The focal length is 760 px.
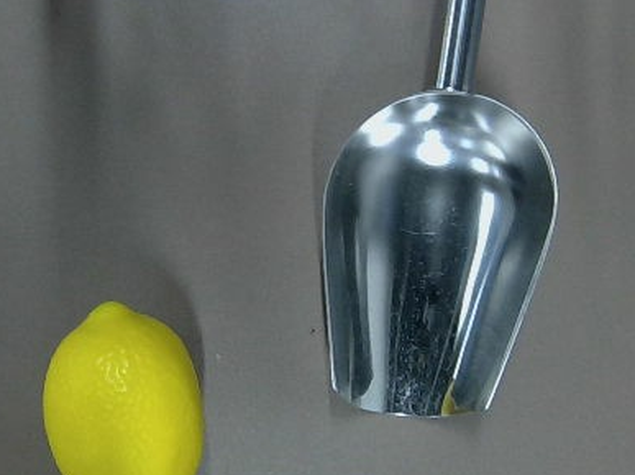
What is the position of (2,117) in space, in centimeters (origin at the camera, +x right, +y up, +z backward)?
(-14.7, 5.7, -34.3)

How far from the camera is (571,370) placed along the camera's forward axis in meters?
0.366

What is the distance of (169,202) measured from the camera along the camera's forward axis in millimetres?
350

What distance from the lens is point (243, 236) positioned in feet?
1.158

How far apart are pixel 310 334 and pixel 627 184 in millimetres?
164

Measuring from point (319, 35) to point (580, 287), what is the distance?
170 mm

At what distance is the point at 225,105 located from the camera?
1.158 feet

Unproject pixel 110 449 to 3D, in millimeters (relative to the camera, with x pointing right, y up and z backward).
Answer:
(-80, -82, -288)

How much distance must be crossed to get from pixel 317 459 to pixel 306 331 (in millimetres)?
59

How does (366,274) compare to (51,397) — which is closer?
(51,397)

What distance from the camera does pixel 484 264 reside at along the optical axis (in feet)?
1.091

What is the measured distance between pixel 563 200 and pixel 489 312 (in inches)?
2.81

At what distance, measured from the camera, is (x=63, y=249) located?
345mm

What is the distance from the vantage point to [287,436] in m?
0.354

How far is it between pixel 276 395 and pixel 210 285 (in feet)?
0.195

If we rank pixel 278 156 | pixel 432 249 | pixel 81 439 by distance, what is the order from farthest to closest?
pixel 278 156 → pixel 432 249 → pixel 81 439

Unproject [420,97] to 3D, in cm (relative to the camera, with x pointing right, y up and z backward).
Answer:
(4.2, 5.8, -31.7)

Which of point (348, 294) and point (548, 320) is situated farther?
point (548, 320)

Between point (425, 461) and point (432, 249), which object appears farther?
point (425, 461)

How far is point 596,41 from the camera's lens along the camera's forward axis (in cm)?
36.9

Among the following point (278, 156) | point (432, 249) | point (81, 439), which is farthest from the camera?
point (278, 156)

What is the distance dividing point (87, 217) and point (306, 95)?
0.117m

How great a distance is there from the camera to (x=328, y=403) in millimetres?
356
